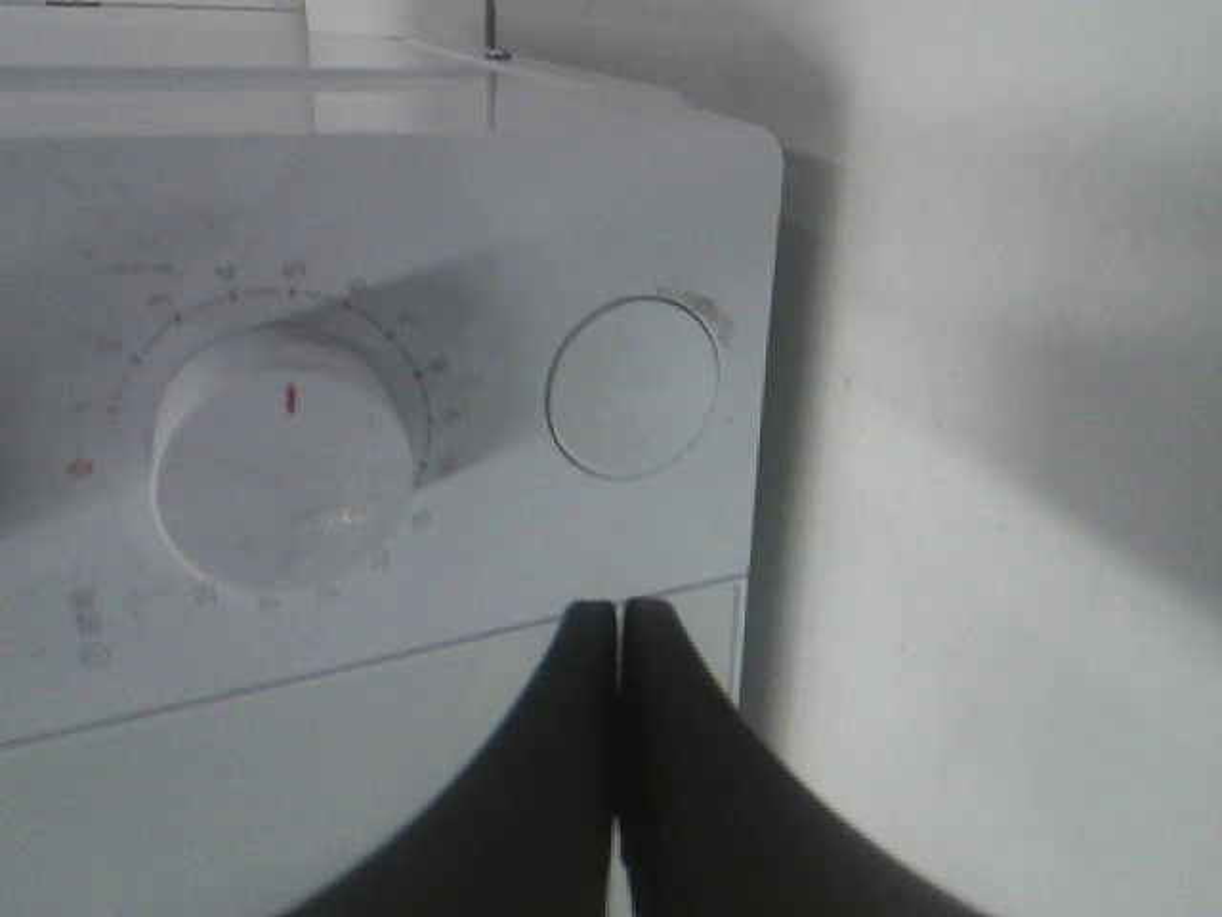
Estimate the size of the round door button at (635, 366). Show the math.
Actual size ≈ 3.7 cm
Opposite edges: (613, 481), (650, 295)
Size in pixels = √((650 - 613)² + (481 - 295)²) = 190 px
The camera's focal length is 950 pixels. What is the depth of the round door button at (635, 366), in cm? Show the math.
Depth = focal length × actual size / size in pixels = 950 × 3.7 / 190 = 18.5 cm
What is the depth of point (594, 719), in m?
0.089
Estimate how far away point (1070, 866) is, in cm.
14.9
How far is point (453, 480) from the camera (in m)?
0.172
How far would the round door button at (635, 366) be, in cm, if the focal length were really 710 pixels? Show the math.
Depth = focal length × actual size / size in pixels = 710 × 3.7 / 190 = 13.8 cm
